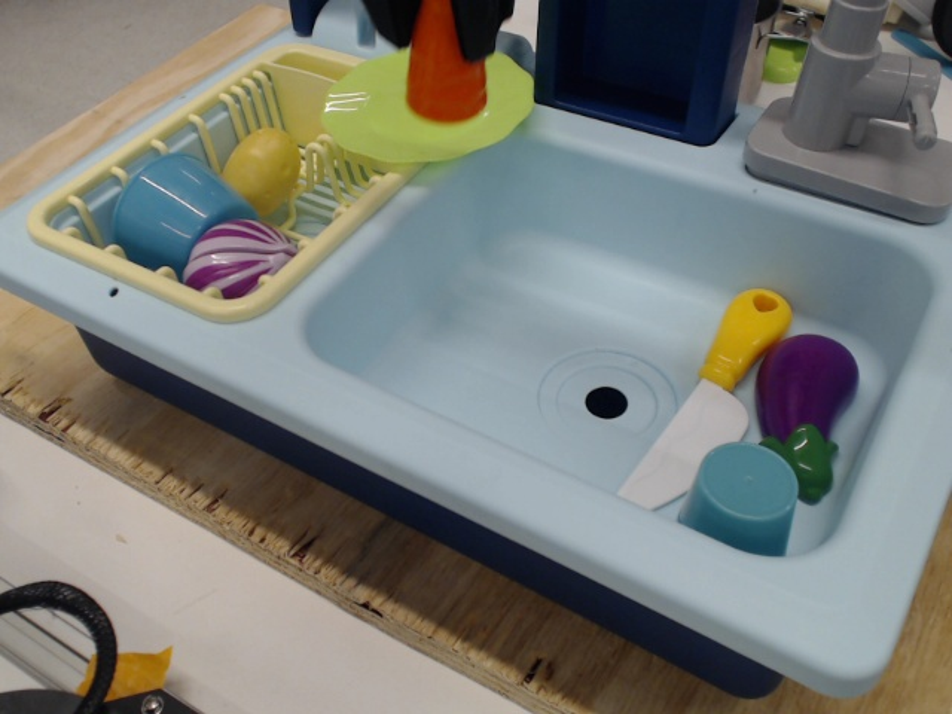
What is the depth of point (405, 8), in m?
0.333
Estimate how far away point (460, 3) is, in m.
0.304
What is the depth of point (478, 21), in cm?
30.9
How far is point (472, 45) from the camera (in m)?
0.320
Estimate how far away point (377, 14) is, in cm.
32.3
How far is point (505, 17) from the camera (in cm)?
33.3
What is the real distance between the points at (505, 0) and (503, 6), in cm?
0.3
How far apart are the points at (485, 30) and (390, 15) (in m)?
0.037
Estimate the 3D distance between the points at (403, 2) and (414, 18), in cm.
1.2
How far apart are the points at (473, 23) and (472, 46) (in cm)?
1.2
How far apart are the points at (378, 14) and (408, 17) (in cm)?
1.9
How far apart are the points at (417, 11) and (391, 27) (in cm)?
2.2
